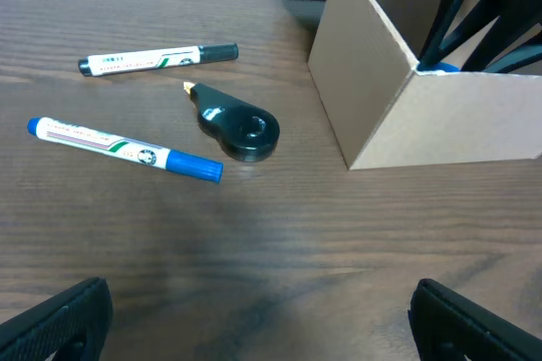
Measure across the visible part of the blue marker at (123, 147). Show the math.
Real size ≈ 13.9 cm
Edges: (28, 124), (220, 172)
Size in pixels = sqrt((220 - 28)^2 + (172 - 124)^2) = 198 px
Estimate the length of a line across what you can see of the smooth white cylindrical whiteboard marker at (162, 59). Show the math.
Real size ≈ 14.0 cm
Edges: (78, 67), (238, 52)
Size in pixels = sqrt((238 - 78)^2 + (67 - 52)^2) = 161 px
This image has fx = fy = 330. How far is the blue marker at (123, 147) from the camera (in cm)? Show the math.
Depth = focal length * real size / size in pixels = 330 * 13.9 / 198 = 23.2 cm
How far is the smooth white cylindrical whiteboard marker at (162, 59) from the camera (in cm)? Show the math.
Depth = focal length * real size / size in pixels = 330 * 14.0 / 161 = 28.7 cm
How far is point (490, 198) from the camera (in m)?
0.269
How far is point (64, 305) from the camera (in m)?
0.075
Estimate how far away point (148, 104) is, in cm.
27.0
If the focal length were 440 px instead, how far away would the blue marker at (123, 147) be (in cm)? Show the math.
Depth = focal length * real size / size in pixels = 440 * 13.9 / 198 = 30.9 cm
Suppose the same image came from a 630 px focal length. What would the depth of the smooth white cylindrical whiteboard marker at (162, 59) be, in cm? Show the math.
Depth = focal length * real size / size in pixels = 630 * 14.0 / 161 = 54.8 cm
